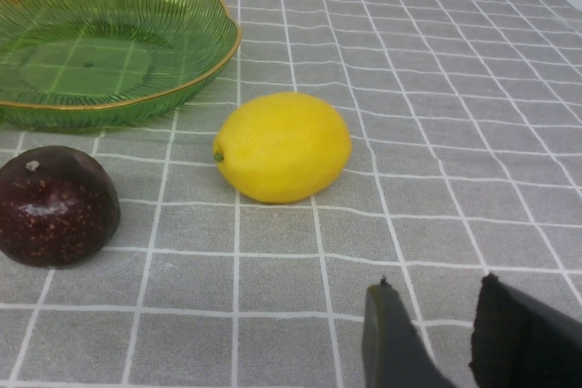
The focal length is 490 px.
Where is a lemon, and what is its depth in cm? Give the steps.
Pixel: (283, 147)
Endpoints: (224, 176), (342, 117)
Size in pixels = sqrt((342 - 224)^2 + (176 - 117)^2) = 132 px
Physical size ≈ 8.0 cm
Distance from the camera = focal length * physical size / size in pixels = 490 * 8.0 / 132 = 29.7 cm
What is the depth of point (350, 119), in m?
0.396
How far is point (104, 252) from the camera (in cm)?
27.4
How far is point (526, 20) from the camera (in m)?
0.600
